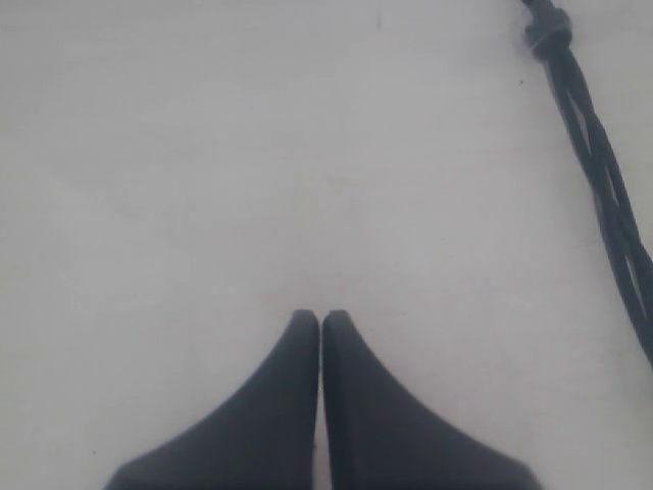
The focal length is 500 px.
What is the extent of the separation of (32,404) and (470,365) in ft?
0.770

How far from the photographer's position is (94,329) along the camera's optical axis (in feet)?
0.936

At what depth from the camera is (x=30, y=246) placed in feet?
1.023

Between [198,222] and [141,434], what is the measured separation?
0.123 m

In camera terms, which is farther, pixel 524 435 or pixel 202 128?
pixel 202 128

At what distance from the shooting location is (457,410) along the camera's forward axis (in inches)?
10.41

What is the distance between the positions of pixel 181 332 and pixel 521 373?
0.188m

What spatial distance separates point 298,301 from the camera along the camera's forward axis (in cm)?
29.2

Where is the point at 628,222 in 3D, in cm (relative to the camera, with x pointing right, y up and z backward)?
(18.3, 0.0, -30.7)

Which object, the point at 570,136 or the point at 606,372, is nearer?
the point at 606,372

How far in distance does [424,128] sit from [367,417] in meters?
0.304

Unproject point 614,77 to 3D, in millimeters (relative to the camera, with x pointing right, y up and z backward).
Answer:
(212, 106, -372)

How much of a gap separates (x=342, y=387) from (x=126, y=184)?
11.34 inches

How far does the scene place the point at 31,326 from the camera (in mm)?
288

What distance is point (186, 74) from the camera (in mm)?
379

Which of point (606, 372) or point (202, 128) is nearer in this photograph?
point (606, 372)

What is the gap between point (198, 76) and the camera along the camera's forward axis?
0.378m

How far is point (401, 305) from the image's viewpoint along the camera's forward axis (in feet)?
0.953

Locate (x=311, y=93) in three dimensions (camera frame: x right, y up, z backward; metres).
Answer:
(-0.010, 0.094, -0.368)

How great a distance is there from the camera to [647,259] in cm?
29.4

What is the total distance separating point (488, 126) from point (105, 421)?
0.978 feet
